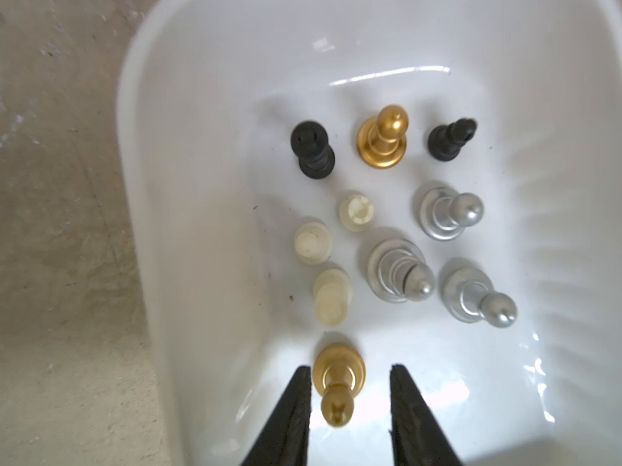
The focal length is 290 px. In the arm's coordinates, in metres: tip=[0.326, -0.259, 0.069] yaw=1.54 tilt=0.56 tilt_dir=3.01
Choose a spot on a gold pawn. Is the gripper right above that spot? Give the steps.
Gold pawn: pixel (381, 137)
Going straight down, the gripper lands at: (348, 333)
Error right in the image ≈ 0.014 m
Error up in the image ≈ 0.085 m
Image right, in the arm's axes = (cos(yaw), sin(yaw)) = (cos(1.54), sin(1.54)) = (0.031, 1.000)
Image up, in the arm's axes = (-sin(yaw), cos(yaw)) = (-1.000, 0.031)
Move = error right × image right + error up × image up = 0.014 × (0.031, 1.000) + 0.085 × (-1.000, 0.031) = (-0.085, 0.017) m
Target = tip + move = (0.326, -0.259) + (-0.085, 0.017) = (0.241, -0.242) m
Length of the move = √((-0.085)² + 0.017²) = 0.087 m
Lined up (within 0.02 m)? 0.087 ≥ 0.02, so no
